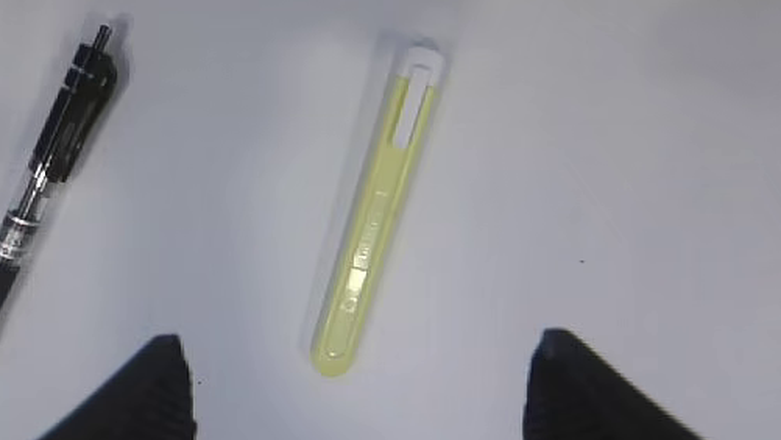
What about the yellow-green knife at pixel 378,208, within 100 millimeters of the jaw tips?
=> No
